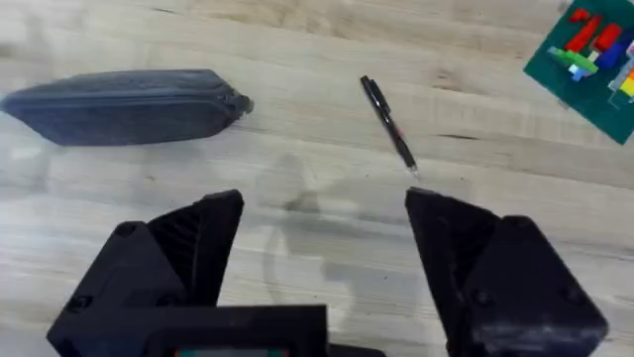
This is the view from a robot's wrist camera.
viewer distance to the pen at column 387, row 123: 0.45 meters.
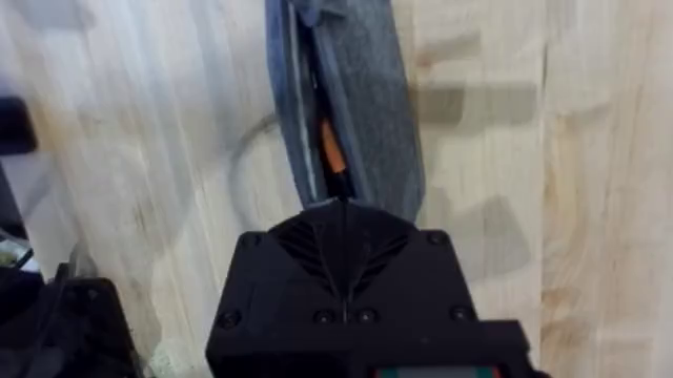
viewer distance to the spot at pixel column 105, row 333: 0.36 meters.
